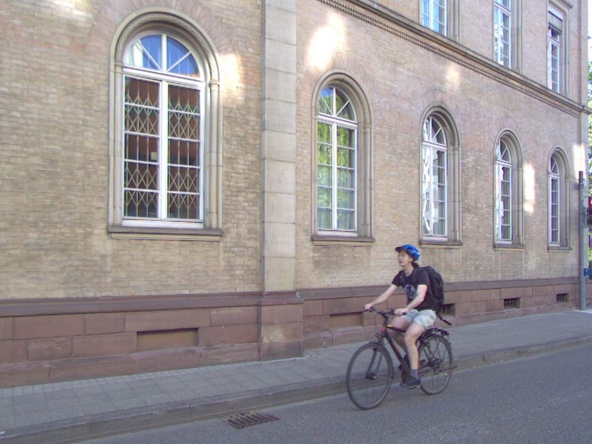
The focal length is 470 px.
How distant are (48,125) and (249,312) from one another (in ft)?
11.5

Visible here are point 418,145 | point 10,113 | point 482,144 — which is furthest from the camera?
point 482,144

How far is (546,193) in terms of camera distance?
47.6 feet

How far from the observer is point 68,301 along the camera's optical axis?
5517 millimetres

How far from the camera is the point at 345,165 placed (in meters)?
8.92

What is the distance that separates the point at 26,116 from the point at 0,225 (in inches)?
49.9

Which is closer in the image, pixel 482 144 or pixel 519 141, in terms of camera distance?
pixel 482 144

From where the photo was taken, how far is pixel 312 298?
307 inches

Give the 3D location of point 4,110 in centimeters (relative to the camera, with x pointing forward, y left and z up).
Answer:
(528, 335, 124)

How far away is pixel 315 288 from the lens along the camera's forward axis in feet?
25.7

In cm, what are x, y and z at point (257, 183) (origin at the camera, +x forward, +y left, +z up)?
(695, 57, 55)

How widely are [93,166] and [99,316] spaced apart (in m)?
1.78

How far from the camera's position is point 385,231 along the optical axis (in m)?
9.20

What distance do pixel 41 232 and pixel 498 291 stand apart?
10.3 metres

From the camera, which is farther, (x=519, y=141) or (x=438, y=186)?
(x=519, y=141)

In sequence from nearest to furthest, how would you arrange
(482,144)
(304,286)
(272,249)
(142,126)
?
(142,126), (272,249), (304,286), (482,144)

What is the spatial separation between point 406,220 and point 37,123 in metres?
6.82

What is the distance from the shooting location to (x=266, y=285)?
686 centimetres

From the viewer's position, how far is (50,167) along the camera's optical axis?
5.51 m

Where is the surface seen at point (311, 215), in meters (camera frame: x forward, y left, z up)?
(7.95, -0.26, 0.10)

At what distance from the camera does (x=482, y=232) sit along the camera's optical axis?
456 inches

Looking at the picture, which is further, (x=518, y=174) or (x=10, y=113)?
(x=518, y=174)

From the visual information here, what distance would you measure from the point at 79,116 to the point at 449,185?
7993 mm
